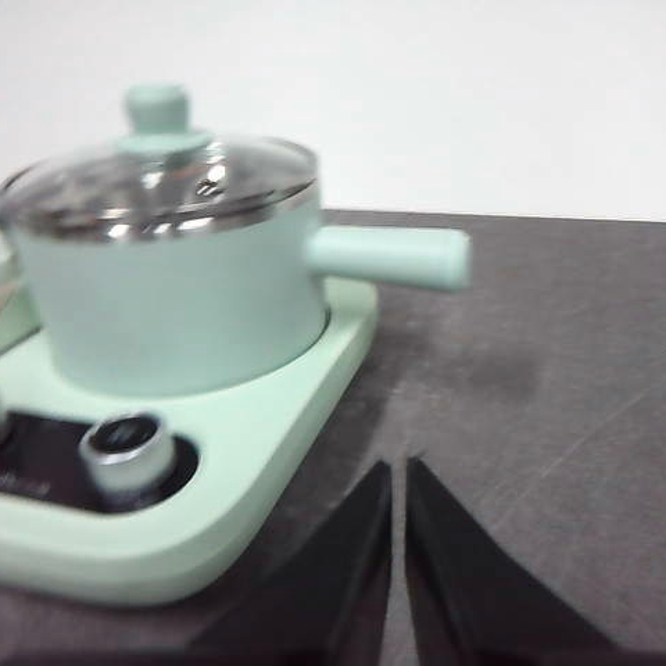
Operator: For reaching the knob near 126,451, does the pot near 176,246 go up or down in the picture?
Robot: Down
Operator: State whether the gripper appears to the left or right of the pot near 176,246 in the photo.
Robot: Right
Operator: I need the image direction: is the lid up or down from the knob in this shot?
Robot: Up
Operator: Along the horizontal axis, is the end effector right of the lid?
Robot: Yes
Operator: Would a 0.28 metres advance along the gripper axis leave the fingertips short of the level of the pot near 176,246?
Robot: No
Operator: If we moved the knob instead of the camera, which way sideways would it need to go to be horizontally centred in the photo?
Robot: Right
